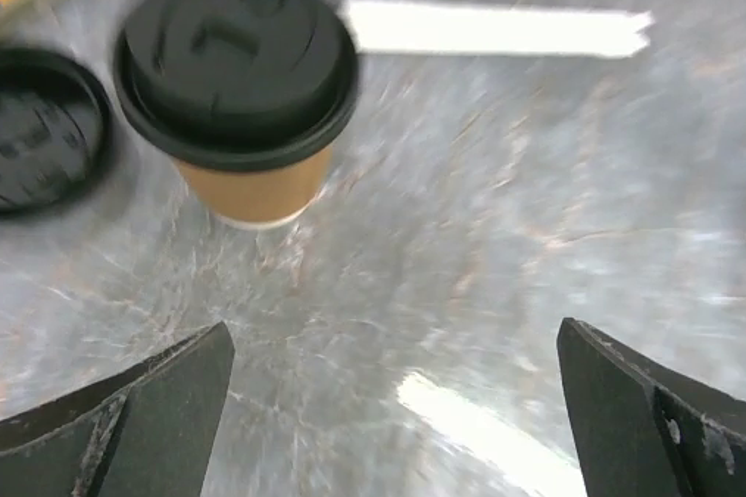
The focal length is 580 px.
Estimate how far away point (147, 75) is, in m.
0.188
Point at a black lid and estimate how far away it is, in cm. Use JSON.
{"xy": [236, 71], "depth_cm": 19.2}
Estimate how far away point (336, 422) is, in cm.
25.9
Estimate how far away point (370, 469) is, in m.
0.254
